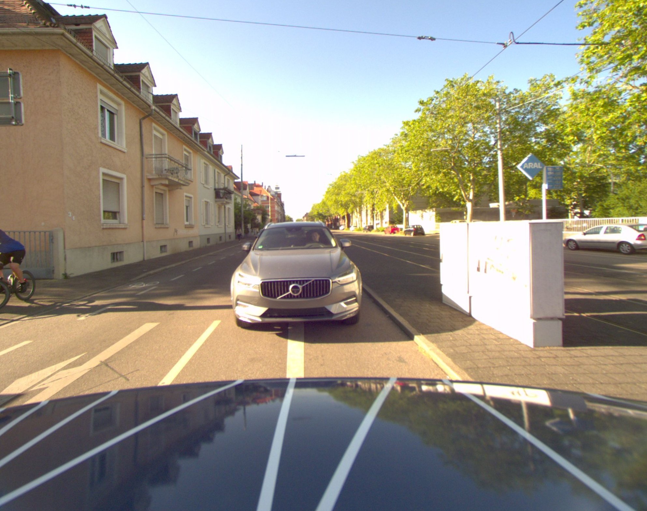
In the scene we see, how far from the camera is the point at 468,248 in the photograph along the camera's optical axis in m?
4.60

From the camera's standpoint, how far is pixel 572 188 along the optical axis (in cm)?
4965

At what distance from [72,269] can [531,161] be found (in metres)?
30.4

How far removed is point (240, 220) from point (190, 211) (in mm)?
17325

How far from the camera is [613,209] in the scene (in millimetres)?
26561

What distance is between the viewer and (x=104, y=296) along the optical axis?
7.49 m

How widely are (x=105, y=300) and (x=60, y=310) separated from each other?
1003 mm

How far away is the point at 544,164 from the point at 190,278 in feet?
104

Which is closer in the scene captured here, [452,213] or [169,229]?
[169,229]

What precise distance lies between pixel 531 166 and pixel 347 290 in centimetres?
2729

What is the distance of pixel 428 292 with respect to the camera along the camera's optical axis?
6962mm

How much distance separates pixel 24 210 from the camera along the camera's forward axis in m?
8.20

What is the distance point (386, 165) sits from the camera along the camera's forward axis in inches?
1713

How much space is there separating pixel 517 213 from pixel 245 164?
3982 cm

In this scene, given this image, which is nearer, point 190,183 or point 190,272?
point 190,272

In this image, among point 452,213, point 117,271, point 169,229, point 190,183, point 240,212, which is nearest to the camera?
point 117,271

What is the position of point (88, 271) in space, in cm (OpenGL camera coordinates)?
(-816, -56, -953)

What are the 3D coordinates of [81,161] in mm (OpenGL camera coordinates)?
(-8293, 3207, -9087)

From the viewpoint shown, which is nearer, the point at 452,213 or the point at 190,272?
the point at 190,272

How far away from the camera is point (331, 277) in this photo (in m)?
4.13

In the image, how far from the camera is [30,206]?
26.9ft

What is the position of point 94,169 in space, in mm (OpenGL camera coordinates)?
(-8338, 3117, -9716)

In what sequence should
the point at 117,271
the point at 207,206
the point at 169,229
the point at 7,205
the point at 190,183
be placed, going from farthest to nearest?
the point at 207,206 > the point at 190,183 > the point at 169,229 > the point at 117,271 > the point at 7,205
